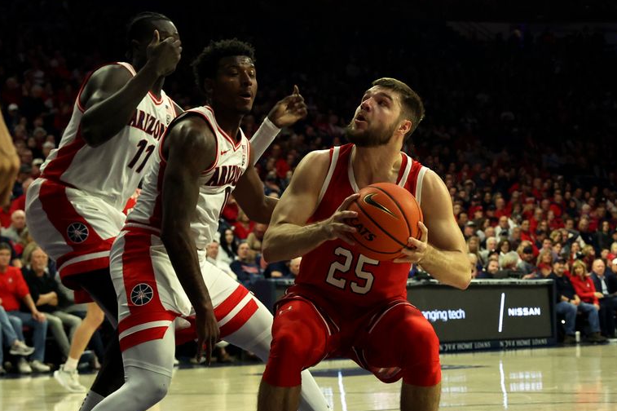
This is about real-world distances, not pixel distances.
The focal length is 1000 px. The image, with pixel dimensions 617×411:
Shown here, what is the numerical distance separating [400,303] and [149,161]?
4.46 feet

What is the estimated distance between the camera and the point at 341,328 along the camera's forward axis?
4.37 m

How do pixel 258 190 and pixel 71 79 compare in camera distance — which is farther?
pixel 71 79

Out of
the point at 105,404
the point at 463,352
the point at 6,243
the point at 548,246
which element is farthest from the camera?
the point at 548,246

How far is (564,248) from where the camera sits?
1813 cm

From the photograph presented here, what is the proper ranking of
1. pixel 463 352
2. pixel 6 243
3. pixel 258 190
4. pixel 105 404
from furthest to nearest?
pixel 463 352 → pixel 6 243 → pixel 258 190 → pixel 105 404

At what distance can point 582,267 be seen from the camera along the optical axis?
1612cm

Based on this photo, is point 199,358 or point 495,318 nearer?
point 199,358

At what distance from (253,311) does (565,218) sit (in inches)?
637

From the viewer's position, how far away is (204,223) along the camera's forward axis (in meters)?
4.40

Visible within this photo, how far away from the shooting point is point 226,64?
4.46 metres

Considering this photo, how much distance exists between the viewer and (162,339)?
4025mm

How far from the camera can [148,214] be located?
4316mm

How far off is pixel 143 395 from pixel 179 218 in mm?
721

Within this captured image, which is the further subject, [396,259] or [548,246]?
[548,246]

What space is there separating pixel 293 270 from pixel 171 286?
8382 mm

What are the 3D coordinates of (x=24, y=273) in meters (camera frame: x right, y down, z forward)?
(-2.99, 0.72, 10.50)

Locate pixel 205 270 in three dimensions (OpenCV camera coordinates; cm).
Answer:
(-45, 29, 439)

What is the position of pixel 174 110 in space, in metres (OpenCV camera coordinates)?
(-0.66, -0.47, 4.89)

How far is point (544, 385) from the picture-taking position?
8584mm

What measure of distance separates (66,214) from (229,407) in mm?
3081

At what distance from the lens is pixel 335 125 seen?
2115 cm

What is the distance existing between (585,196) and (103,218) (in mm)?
18638
